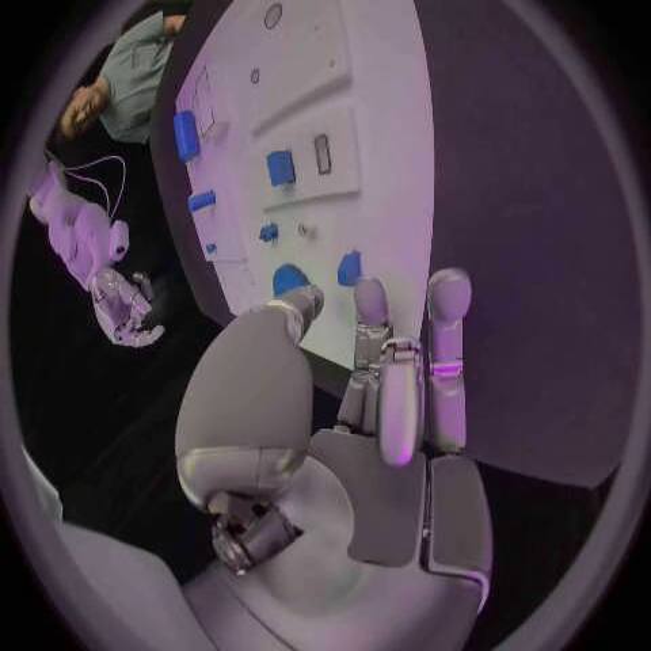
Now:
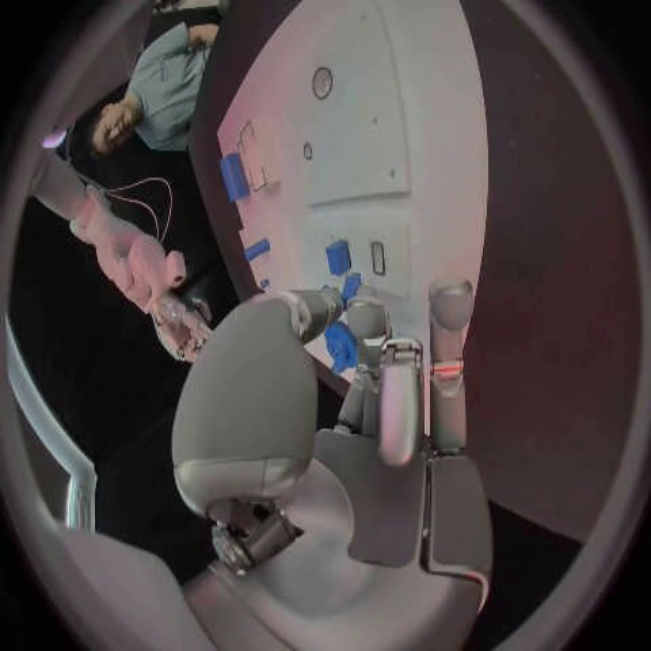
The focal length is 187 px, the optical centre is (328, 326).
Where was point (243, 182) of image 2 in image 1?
[194, 137]
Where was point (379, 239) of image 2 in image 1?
[322, 132]
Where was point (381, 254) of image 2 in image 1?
[325, 147]
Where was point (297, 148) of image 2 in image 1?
[246, 77]
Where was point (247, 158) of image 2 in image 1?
[200, 108]
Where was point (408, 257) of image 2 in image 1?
[354, 142]
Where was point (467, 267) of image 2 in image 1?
[419, 136]
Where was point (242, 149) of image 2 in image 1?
[195, 102]
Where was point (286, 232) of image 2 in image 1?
[232, 174]
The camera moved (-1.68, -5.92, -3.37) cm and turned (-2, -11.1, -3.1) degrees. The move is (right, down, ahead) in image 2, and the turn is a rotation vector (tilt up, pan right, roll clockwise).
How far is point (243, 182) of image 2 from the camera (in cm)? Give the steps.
Same point in image 1: (194, 137)
Lens distortion: too large to triangulate
Depth by eye ≈ 21.7 cm
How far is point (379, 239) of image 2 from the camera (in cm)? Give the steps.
Same point in image 1: (322, 132)
Lens distortion: too large to triangulate
Depth by eye ≈ 13.4 cm
